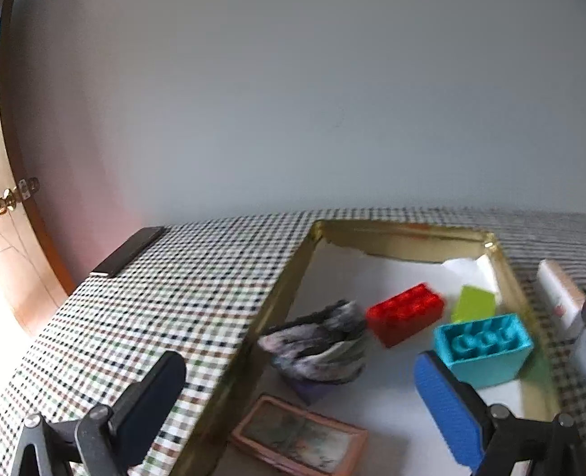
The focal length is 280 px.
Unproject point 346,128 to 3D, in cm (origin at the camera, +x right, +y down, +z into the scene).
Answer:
(8.0, -17.1, 39.9)

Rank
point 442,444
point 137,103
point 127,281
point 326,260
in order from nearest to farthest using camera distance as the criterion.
point 442,444, point 326,260, point 127,281, point 137,103

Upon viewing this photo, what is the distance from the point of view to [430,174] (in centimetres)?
40.3

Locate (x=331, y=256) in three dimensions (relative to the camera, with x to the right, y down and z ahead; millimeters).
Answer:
(40, 19, 284)

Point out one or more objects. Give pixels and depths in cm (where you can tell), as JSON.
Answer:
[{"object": "white rectangular box", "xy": [561, 293]}, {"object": "red studded plastic brick", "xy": [404, 314], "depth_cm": 18.7}, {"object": "turquoise hollow plastic brick", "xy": [483, 350], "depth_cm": 12.6}, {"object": "worktop", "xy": [172, 291], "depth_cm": 30.3}, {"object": "pink-framed flat rectangular case", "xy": [302, 446], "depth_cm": 11.2}]

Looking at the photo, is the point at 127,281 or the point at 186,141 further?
the point at 186,141

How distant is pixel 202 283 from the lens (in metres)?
0.308

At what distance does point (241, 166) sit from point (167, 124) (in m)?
0.164

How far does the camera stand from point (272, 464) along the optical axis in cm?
10.9

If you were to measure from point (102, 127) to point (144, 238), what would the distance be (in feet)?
0.908

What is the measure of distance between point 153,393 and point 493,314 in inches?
8.26

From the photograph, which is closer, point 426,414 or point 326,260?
point 426,414

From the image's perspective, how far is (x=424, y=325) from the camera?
0.634 feet

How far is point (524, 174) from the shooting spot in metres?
0.354

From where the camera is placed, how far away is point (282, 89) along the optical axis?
15.10 inches

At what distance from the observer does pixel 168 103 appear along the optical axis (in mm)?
415

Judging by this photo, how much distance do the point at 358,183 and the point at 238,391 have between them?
0.370 m

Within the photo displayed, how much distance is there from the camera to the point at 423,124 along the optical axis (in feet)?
1.207
